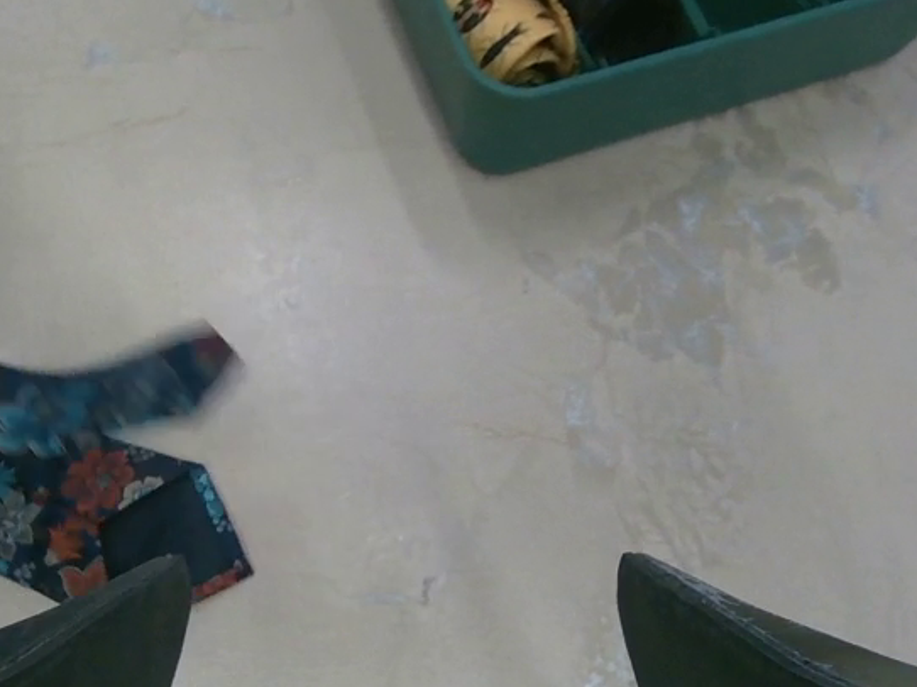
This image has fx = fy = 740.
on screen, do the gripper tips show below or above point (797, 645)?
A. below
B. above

B

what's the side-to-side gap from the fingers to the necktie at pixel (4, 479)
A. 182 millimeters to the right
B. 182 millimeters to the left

B

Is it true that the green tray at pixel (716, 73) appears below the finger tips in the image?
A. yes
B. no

B

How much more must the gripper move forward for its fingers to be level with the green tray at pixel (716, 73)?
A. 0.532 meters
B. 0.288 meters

B

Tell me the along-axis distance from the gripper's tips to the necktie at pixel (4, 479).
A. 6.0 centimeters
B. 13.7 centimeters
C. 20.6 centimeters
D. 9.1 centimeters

B

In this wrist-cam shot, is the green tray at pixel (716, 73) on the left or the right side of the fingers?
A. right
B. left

A

